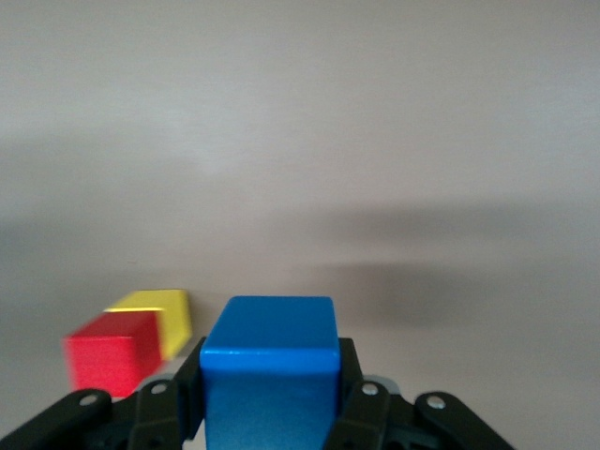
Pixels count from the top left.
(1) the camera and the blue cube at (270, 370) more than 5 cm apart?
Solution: Yes.
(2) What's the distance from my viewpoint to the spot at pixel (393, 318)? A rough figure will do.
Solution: 34 cm.
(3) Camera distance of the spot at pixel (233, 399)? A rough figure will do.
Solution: 13 cm.
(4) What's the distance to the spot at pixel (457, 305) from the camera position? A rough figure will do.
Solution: 33 cm.
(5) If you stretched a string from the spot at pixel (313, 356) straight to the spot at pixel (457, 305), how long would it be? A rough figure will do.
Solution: 25 cm.
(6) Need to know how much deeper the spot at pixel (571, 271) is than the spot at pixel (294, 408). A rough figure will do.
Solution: 19 cm.
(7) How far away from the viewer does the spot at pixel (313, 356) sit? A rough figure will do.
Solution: 13 cm.
